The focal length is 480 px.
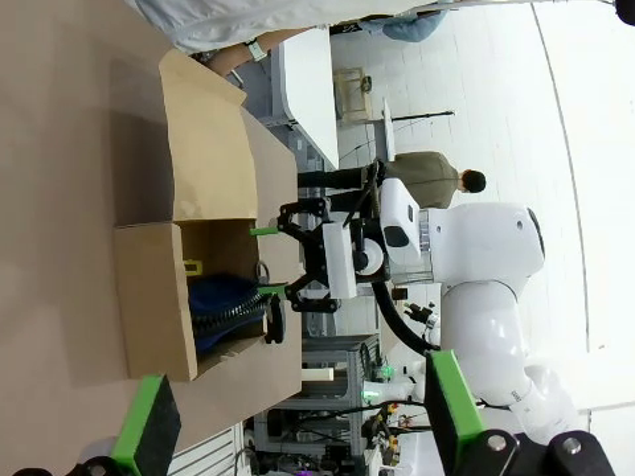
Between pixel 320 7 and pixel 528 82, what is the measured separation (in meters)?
4.354

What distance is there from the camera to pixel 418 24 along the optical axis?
8.473 ft

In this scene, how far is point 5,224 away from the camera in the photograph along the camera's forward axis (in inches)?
14.32

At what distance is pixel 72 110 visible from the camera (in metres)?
0.454

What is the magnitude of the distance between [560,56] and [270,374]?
15.221ft

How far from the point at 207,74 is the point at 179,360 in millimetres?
358

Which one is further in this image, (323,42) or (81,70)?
(323,42)

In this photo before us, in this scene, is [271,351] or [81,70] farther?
[271,351]

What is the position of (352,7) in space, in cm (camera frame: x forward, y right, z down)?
(67.9, 5.7, -35.5)

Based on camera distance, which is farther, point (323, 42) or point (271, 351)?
point (323, 42)

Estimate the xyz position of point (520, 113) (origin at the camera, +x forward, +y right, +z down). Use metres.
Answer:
(4.305, 1.996, -1.216)

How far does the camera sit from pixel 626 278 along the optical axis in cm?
381.8

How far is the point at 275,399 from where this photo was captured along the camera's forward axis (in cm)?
95.4

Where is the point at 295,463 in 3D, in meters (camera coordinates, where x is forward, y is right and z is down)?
(2.708, -0.121, 1.378)

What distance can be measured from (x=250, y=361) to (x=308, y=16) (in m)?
0.607

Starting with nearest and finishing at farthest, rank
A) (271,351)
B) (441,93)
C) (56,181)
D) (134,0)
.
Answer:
1. (56,181)
2. (134,0)
3. (271,351)
4. (441,93)

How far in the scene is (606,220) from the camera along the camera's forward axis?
3.938 m

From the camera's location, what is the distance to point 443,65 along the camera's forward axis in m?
4.597

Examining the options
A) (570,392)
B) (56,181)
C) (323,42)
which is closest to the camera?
(56,181)

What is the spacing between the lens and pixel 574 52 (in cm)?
413.1

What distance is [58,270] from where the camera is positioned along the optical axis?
0.427m

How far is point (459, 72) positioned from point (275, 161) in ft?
13.373

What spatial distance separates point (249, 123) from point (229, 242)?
1.008ft
